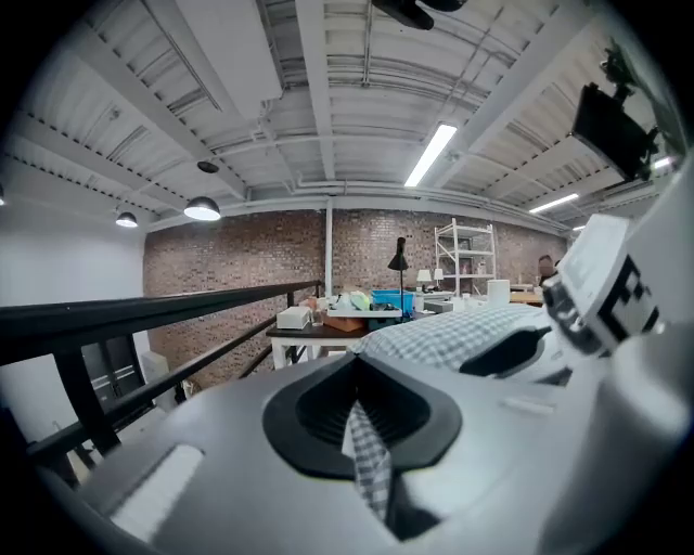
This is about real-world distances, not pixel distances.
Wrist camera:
Say how far the spot at (326, 263) is from the spot at (377, 304).
Answer:
215 centimeters
So how much further back is the spot at (326, 263) than the spot at (377, 304), then?
Answer:
204 centimeters
Depth of the spot at (461, 202) from the viewer?
Answer:
294 centimeters
Could you estimate how far the spot at (255, 270) is from the camera?
Answer:
303 centimeters
How far does the spot at (271, 308) lie from the point of view of this shot?
Answer:
302 centimeters
What's the distance from my viewpoint to the spot at (284, 173)?
Answer:
268 centimeters
Give an estimate of the distance between the spot at (284, 173) and the spot at (306, 177).
Answer:
42 centimeters
I'd like to know the distance between the spot at (461, 202) and the spot at (271, 308).
Answer:
447 centimeters
